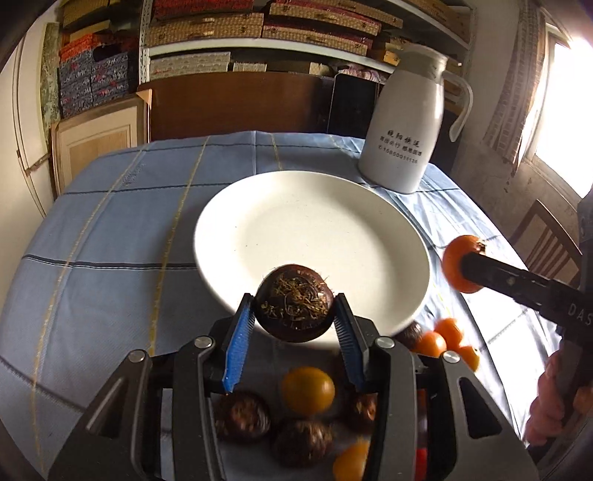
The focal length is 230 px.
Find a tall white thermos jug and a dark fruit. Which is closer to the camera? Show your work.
Tall white thermos jug: pixel (404, 127), depth: about 32.6 cm
Dark fruit: pixel (293, 299), depth: about 10.6 cm
Comparison: 10.6 < 32.6
Closer: dark fruit
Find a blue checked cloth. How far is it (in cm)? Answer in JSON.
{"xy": [108, 281], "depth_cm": 18.5}
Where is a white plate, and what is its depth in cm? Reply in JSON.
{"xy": [322, 222], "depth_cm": 28.9}
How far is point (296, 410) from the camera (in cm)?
12.3
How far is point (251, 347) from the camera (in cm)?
17.2
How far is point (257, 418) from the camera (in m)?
0.117
